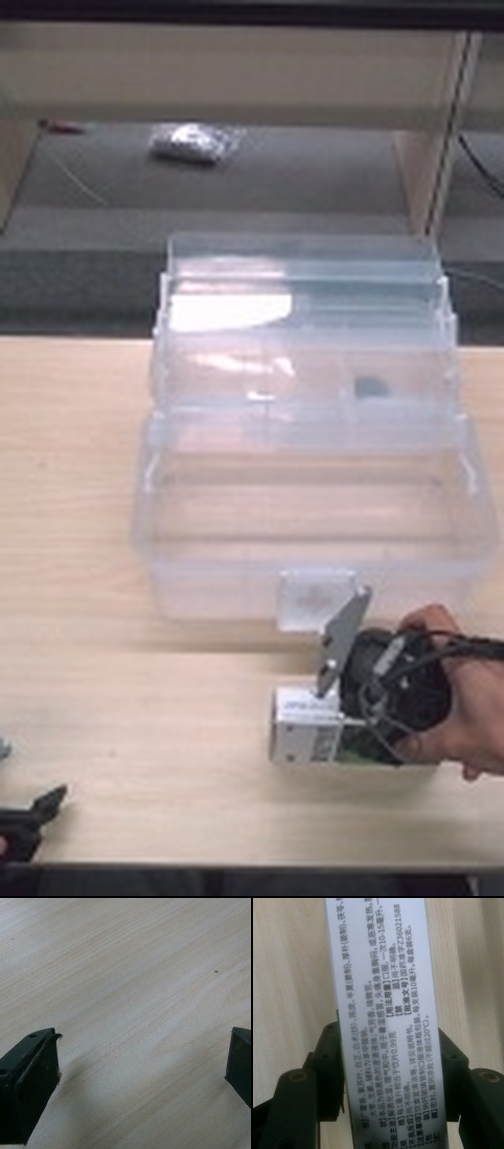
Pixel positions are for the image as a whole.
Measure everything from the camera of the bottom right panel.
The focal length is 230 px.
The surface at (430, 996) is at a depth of seven centimetres.
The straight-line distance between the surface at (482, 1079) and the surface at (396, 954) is five centimetres.
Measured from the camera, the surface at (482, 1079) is seven centimetres away.
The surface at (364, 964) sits six centimetres from the camera.
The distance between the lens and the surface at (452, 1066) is eight centimetres.
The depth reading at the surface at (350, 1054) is six centimetres.
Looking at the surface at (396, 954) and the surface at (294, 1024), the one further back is the surface at (294, 1024).
